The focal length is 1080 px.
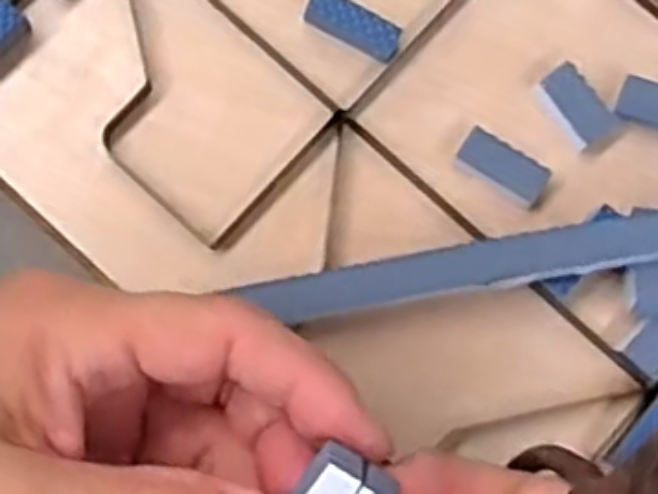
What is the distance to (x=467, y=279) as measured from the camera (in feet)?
0.972

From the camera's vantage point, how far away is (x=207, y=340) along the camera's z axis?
23.1 cm

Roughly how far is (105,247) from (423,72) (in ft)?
0.344

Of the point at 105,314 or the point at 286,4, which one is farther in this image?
the point at 286,4

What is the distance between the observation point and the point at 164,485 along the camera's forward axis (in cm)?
22.6

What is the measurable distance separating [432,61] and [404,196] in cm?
4.1

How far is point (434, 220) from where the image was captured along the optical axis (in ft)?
1.032

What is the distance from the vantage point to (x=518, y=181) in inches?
12.32

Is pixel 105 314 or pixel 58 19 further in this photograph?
pixel 58 19

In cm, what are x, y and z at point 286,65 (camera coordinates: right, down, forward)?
(-1.3, -5.3, 31.6)

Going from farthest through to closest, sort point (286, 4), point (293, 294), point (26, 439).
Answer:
point (286, 4) > point (293, 294) > point (26, 439)

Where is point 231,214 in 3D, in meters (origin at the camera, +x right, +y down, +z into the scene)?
(-0.028, -0.009, 0.303)

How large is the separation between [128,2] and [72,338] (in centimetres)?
13.0

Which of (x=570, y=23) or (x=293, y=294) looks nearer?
(x=293, y=294)

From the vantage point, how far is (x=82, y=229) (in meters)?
0.302

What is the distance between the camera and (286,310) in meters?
0.288

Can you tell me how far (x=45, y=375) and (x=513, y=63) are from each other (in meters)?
0.171

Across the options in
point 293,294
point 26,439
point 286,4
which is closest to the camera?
point 26,439

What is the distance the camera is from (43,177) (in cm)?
30.4

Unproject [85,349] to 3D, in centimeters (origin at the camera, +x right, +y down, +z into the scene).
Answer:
(-5.1, 2.1, 22.4)

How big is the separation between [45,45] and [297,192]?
87 millimetres

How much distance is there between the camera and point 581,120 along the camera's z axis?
318 mm
